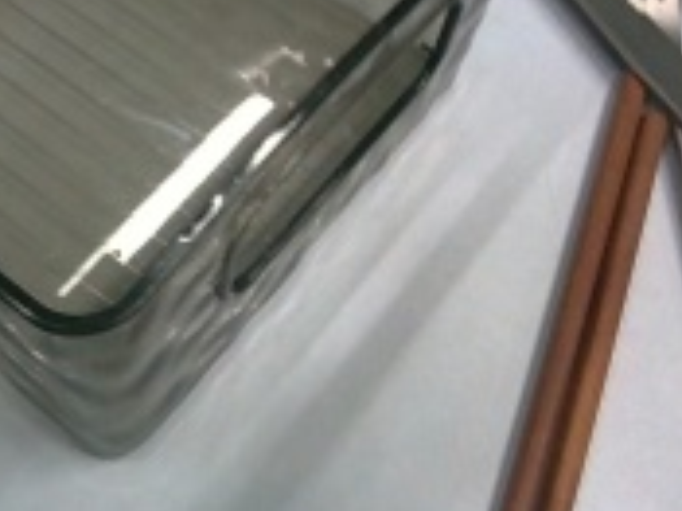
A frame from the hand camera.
- true distance the surface at (259, 1) to the surface at (91, 40): 52 mm
- true distance the surface at (146, 317) to the surface at (403, 68): 108 mm
- true distance the surface at (457, 360) to the surface at (446, 317): 11 mm
- far object the surface at (457, 360) vs the surface at (146, 317): the surface at (457, 360)
- range to the surface at (91, 40): 235 mm
- camera-to-surface at (259, 1) distance: 253 mm
- camera range to the surface at (403, 68): 209 mm
